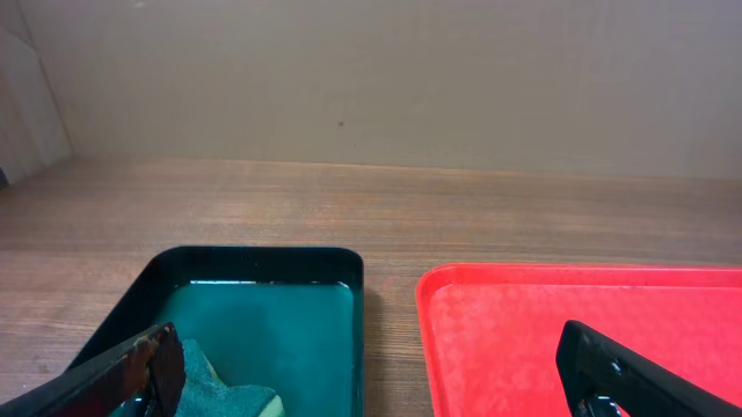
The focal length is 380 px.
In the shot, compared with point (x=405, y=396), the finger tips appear higher.
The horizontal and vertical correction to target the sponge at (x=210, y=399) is 9.7 cm left and 13.1 cm down.
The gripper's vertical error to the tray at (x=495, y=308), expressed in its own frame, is 15.7 cm down.
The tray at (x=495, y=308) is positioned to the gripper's right.
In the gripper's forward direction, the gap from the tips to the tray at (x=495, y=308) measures 19.4 cm.
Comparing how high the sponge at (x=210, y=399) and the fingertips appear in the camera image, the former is lower.
